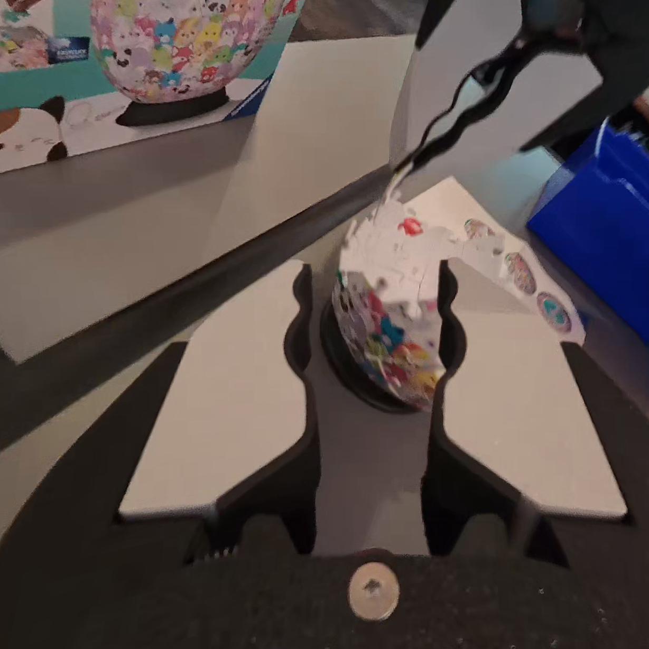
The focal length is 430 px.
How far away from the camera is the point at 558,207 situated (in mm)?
415

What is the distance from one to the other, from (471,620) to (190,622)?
0.101ft

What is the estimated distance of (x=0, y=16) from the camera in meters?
0.161

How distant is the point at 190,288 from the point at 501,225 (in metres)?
0.331

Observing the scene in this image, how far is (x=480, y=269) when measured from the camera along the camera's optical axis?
0.250 metres

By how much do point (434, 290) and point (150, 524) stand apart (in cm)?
14.1

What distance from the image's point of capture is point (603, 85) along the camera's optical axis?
0.144 m

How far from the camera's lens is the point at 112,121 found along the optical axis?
238 millimetres

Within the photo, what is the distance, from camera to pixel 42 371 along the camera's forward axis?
0.185m

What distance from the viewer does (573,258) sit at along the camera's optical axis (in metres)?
0.439

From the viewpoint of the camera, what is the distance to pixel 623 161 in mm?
512

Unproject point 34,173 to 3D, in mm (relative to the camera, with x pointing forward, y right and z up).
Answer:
(226, -140, 76)

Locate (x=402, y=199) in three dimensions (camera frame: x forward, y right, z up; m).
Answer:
(0.359, 0.071, 0.112)

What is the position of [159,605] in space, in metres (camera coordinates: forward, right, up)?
(0.053, -0.018, -0.031)

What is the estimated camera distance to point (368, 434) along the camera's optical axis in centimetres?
23.4
